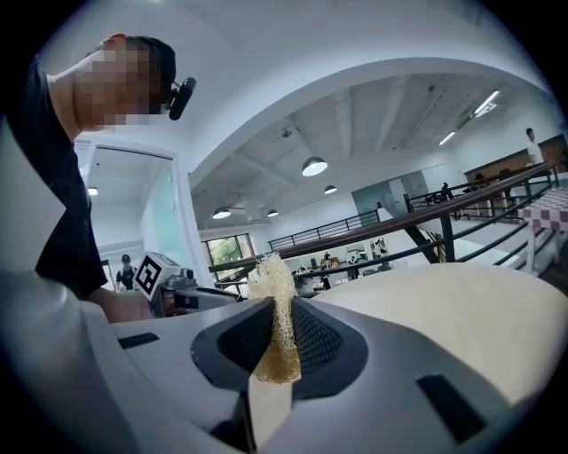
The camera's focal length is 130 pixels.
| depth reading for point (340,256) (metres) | 5.14 |
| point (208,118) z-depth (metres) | 1.02 |
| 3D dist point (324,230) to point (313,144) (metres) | 2.81 |
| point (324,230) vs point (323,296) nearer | point (323,296) |
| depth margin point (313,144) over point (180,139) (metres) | 1.87 |
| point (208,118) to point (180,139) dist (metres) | 0.36 |
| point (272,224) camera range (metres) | 5.23 |
